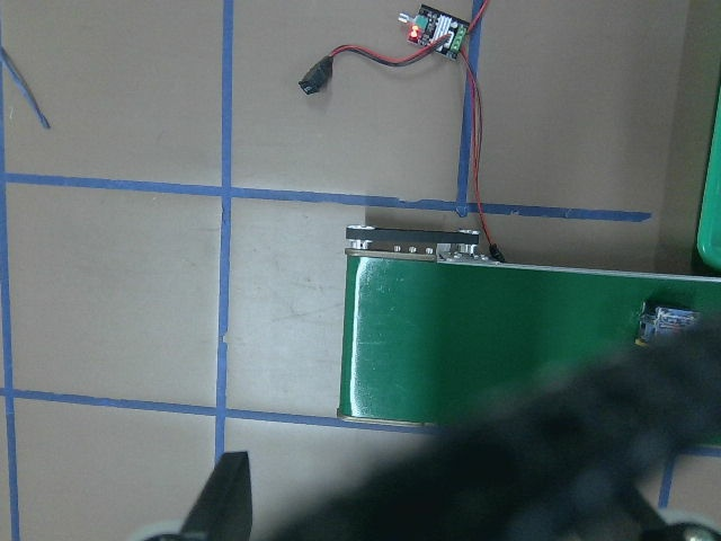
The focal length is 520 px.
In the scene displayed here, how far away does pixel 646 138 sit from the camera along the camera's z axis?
50.5 centimetres

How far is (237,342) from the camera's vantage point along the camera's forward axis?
0.56m

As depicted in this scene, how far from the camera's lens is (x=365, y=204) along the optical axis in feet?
1.74

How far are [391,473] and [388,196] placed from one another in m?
0.38

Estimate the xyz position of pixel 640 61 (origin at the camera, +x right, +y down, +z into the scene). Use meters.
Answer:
(0.264, -0.201, 0.496)

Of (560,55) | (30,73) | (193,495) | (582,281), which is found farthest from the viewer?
(193,495)

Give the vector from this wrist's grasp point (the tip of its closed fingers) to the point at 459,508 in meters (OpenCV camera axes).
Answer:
(0.018, 0.018, 0.006)

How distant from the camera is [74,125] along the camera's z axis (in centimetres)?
53.9

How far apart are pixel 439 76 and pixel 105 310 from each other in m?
0.43

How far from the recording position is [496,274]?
1.518 feet

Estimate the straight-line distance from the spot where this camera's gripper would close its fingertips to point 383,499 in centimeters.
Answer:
1.8

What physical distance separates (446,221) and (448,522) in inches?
15.43

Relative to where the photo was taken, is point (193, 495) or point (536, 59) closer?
point (536, 59)

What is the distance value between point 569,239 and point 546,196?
0.160 ft

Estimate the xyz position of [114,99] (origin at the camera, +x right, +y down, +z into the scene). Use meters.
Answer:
(-0.254, -0.176, 0.533)

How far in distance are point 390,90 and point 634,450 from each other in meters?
0.40

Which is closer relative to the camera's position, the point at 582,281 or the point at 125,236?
the point at 582,281

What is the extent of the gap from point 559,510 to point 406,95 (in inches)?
16.84

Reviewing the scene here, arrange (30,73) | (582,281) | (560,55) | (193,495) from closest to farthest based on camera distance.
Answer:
(582,281), (560,55), (30,73), (193,495)

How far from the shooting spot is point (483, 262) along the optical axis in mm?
466

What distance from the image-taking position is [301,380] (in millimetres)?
560

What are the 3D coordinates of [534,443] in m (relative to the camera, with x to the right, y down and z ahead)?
(0.061, 0.061, 0.187)

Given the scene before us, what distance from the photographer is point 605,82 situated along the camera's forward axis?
50.1cm

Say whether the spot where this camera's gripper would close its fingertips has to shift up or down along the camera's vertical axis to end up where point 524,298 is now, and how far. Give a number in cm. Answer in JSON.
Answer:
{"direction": "up", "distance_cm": 3.5}

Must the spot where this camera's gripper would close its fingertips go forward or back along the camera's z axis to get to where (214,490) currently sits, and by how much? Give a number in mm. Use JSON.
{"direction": "back", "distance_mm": 37}

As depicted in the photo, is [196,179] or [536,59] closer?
[536,59]

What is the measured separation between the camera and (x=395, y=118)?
517 millimetres
